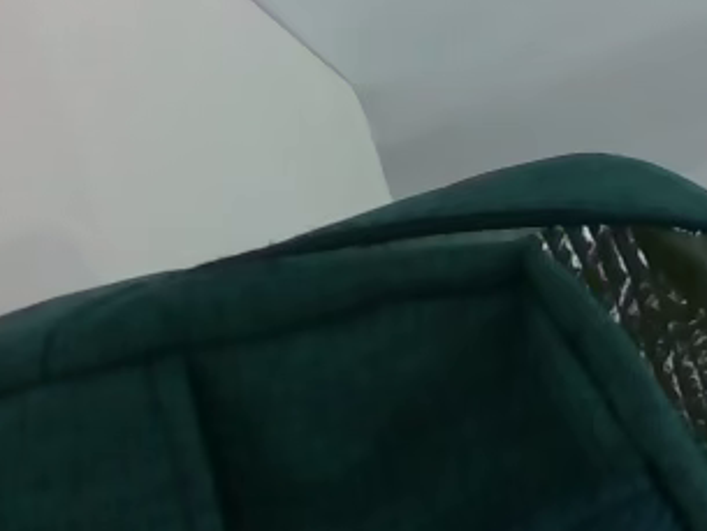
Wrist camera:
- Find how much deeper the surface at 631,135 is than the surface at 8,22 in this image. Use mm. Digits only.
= 666
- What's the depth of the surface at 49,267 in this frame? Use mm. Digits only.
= 430
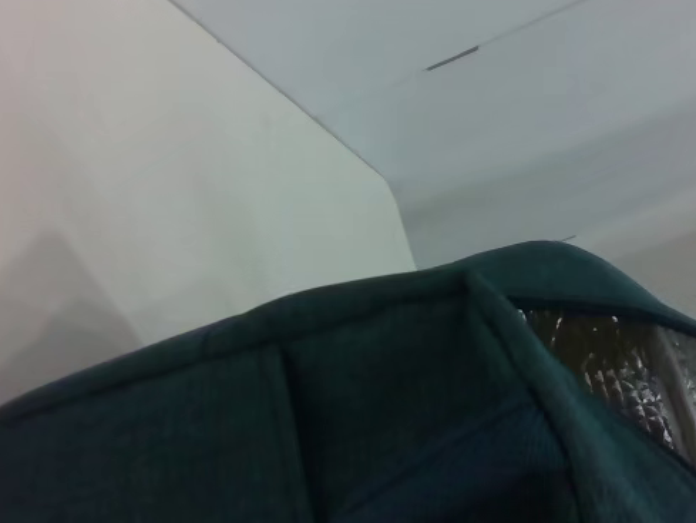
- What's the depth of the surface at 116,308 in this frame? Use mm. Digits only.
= 363
